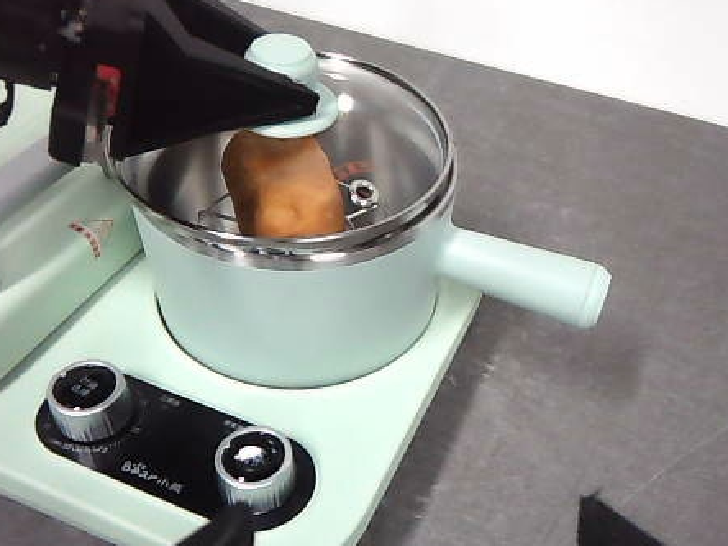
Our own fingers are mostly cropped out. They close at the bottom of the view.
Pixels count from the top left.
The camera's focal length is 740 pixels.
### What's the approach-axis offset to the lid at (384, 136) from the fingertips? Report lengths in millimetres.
303 millimetres.

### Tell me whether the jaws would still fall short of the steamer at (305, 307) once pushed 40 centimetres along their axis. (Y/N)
N.

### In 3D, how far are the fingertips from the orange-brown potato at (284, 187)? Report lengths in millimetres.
257 millimetres.

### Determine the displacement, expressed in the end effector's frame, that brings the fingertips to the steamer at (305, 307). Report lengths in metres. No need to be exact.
0.05 metres left; 0.03 metres down; 0.21 metres forward.

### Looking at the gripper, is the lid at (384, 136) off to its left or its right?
Left.

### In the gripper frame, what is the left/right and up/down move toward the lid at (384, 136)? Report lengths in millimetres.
17 millimetres left; 34 millimetres up.

